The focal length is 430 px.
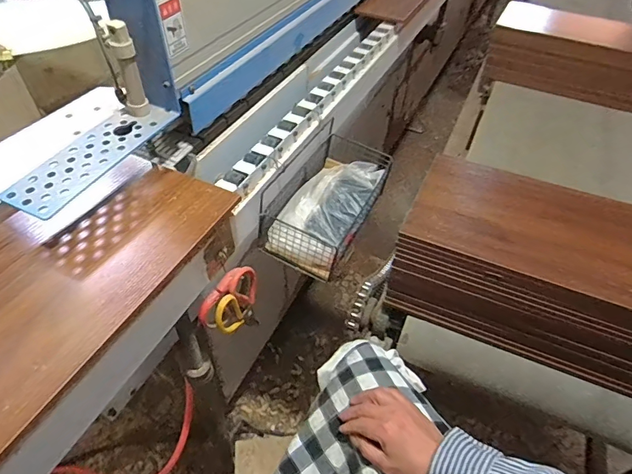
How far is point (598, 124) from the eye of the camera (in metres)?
1.177

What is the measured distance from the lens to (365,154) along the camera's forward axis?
0.823m

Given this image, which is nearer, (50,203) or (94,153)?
(50,203)

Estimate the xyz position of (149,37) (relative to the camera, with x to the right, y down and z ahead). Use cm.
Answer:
(-20.4, -24.4, 51.9)

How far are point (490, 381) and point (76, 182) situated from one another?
0.665m

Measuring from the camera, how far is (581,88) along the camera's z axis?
4.354 feet

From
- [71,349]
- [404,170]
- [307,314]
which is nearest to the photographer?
[71,349]

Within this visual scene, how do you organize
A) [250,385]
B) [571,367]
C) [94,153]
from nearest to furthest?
[94,153], [571,367], [250,385]

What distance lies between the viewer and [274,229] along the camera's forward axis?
2.200ft

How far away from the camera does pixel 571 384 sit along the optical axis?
0.661 meters

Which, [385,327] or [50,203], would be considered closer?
[50,203]

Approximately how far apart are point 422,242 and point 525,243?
0.494ft

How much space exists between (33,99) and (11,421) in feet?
8.073

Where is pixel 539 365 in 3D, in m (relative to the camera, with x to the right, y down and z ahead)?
(0.351, 0.201, 0.676)

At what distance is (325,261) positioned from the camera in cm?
67.6

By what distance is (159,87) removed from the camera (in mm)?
562

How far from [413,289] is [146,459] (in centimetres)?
96.1

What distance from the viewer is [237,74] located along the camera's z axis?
78.5 centimetres

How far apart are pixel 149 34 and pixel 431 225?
17.80 inches

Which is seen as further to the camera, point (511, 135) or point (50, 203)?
point (511, 135)

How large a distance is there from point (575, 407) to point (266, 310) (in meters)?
0.828

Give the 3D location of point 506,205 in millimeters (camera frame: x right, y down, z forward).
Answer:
(299, -50, 676)

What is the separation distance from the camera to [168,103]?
0.583 m
